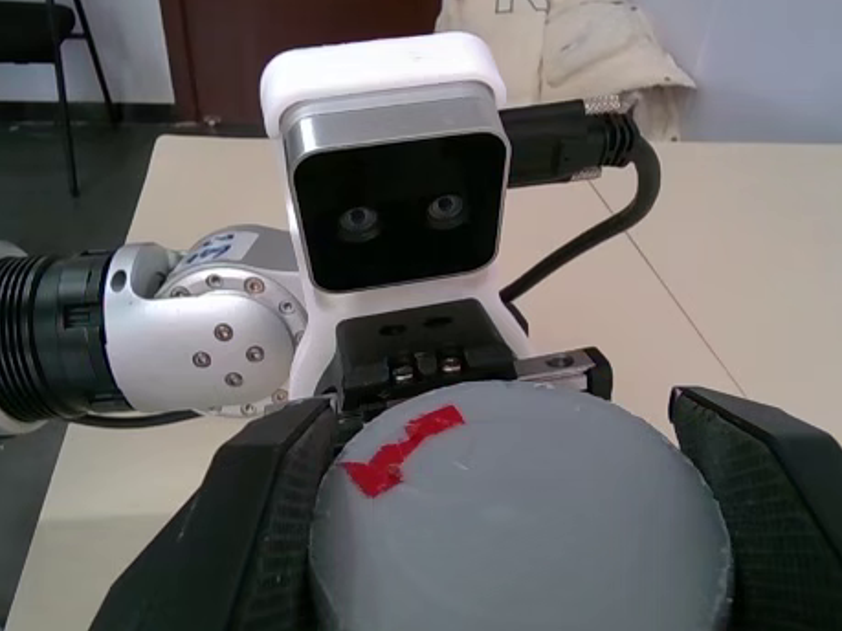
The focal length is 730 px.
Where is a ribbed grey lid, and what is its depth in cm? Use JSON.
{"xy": [518, 534], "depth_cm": 7.8}
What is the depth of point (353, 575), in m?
0.076
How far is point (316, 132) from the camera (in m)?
0.128
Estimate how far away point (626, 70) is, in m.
1.171
